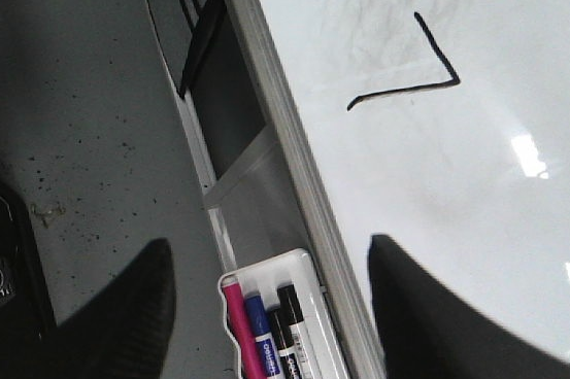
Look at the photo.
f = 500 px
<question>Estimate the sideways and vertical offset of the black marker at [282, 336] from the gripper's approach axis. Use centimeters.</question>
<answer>0.8 cm right and 23.6 cm down.</answer>
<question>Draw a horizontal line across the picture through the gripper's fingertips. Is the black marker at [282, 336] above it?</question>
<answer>No.</answer>
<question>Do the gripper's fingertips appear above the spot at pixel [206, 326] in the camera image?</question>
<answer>Yes.</answer>
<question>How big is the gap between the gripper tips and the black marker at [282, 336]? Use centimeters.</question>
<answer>33.6 cm.</answer>
